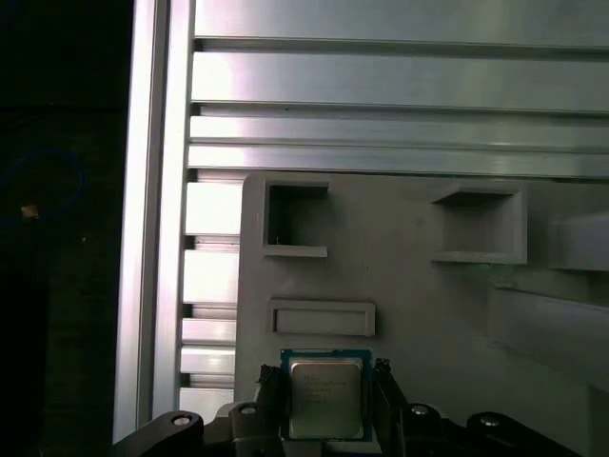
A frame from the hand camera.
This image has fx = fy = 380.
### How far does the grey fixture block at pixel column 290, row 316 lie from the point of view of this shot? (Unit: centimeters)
Roughly 20.2 centimeters

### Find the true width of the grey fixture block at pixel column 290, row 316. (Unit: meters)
Roughly 0.018 meters

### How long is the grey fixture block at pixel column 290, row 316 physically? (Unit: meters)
Roughly 0.057 meters

